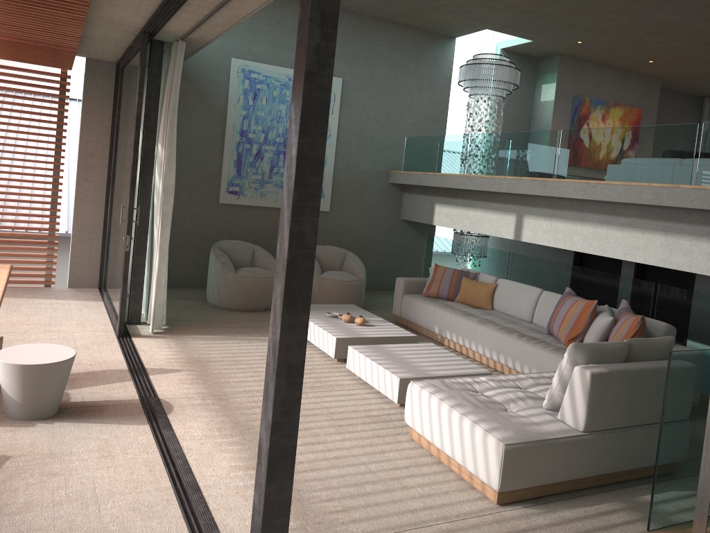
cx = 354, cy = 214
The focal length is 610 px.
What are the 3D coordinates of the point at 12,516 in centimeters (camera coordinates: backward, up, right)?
(-287, -141, -160)

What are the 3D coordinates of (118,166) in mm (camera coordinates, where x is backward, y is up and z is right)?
(-7108, 558, -2747)

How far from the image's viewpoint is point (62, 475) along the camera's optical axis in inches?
129

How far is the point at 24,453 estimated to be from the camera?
137 inches

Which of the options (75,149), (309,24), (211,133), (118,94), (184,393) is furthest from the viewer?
(75,149)

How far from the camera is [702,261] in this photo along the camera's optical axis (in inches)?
214

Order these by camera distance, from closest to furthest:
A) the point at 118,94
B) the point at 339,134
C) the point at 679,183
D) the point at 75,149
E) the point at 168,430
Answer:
the point at 168,430 < the point at 679,183 < the point at 118,94 < the point at 339,134 < the point at 75,149

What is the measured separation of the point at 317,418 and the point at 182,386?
44.8 inches

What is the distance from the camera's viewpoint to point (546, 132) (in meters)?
7.15

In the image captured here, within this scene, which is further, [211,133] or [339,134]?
[339,134]

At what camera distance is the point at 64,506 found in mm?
2990

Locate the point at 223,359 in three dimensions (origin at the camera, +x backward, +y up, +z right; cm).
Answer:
(-552, -130, -118)

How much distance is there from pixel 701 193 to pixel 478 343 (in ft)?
8.11

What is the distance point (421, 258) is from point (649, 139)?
16.3 feet

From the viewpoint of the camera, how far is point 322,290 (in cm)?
795

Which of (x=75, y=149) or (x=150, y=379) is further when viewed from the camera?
(x=75, y=149)

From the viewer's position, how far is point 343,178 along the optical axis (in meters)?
9.57

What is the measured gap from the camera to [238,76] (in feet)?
28.4

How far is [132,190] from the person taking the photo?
5821 millimetres

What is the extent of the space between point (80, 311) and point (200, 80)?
348 centimetres

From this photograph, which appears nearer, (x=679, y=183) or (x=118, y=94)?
(x=679, y=183)

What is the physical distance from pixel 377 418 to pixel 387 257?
5648 mm

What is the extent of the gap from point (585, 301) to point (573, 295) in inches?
12.3
